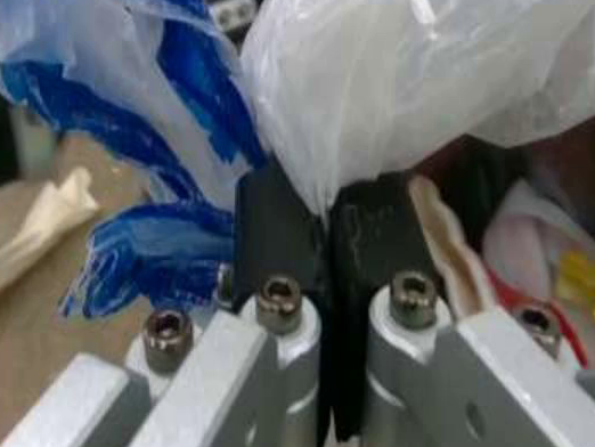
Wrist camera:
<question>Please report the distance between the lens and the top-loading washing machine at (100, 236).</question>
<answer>I don't see the top-loading washing machine anywhere in the frame.</answer>
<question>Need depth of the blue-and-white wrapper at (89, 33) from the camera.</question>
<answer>0.115m</answer>
